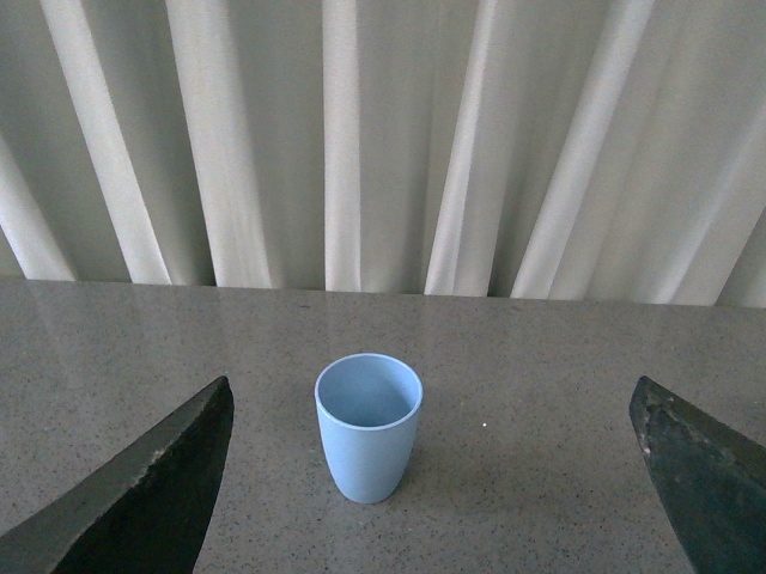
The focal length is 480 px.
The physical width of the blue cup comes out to 6.6 centimeters.
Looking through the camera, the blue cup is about 39.2 centimeters away.
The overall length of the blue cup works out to 11.7 centimeters.
